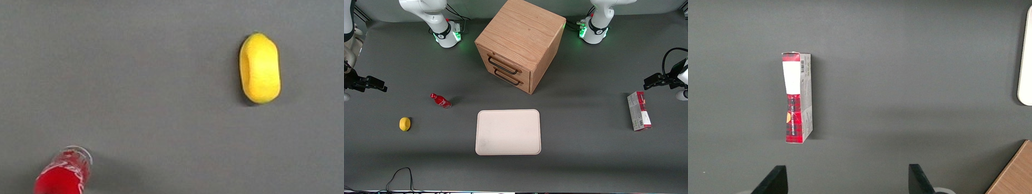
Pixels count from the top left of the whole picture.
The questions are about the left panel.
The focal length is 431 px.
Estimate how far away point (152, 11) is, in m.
0.55
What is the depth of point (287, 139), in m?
0.58
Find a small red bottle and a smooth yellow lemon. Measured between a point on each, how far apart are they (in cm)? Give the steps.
Small red bottle: pixel (59, 187), depth ≈ 44.0 cm
Smooth yellow lemon: pixel (260, 68), depth ≈ 51.1 cm
Gap across the image ≈ 26.1 cm
Depth gap = 51.1 - 44.0 = 7.1 cm
Total distance = √(gap across the image² + depth gap²) = √(26.1² + 7.1²) = 27.0 cm
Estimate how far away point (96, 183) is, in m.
0.59
